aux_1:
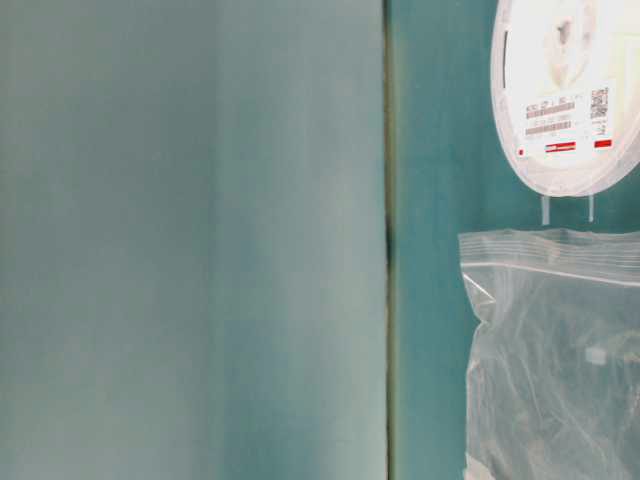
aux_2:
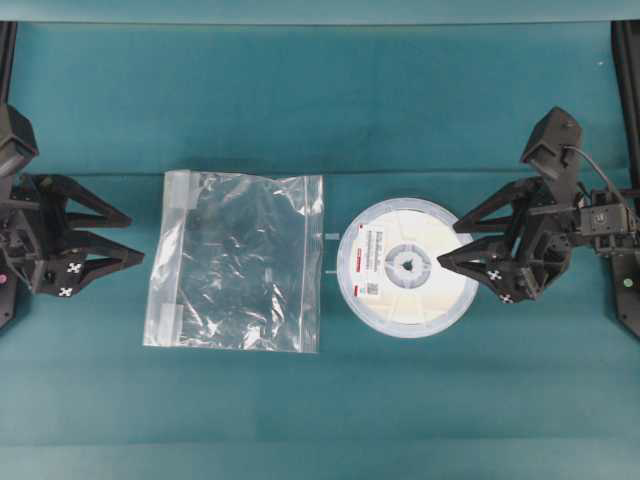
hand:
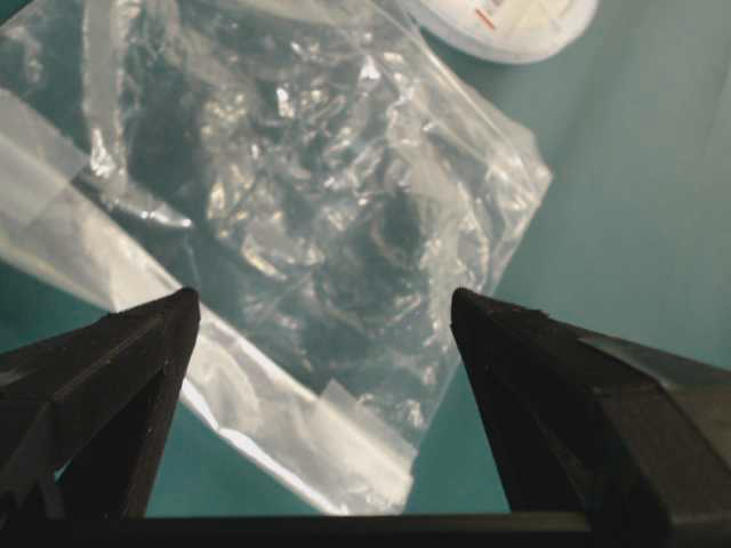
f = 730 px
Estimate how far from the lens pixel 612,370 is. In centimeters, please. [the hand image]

9.5 cm.

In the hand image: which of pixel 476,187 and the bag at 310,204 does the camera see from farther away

Pixel 476,187.

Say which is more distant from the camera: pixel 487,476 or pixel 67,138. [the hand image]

Pixel 487,476.

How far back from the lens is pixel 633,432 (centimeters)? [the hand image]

8.1 cm.

